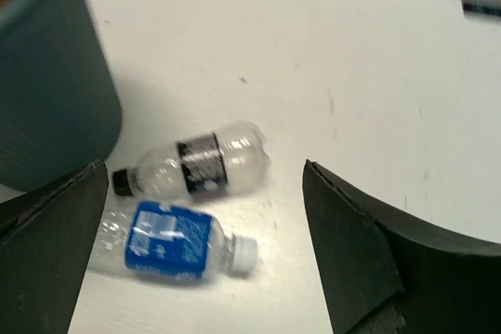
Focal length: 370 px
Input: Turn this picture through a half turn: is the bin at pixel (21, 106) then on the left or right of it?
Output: right
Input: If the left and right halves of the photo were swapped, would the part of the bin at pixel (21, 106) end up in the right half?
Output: yes
